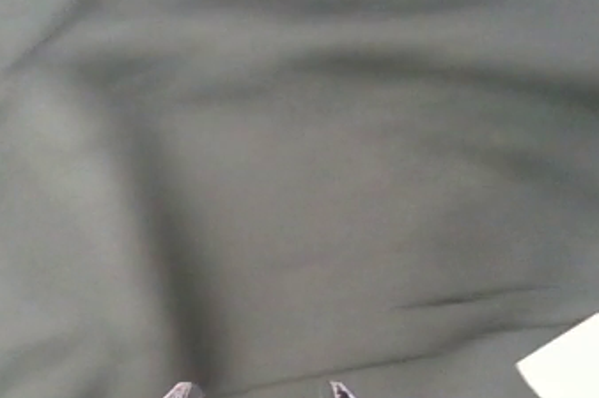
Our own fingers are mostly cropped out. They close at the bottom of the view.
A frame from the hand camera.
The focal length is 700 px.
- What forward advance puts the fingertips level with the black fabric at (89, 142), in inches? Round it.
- 5 inches
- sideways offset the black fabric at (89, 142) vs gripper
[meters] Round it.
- 0.06 meters left
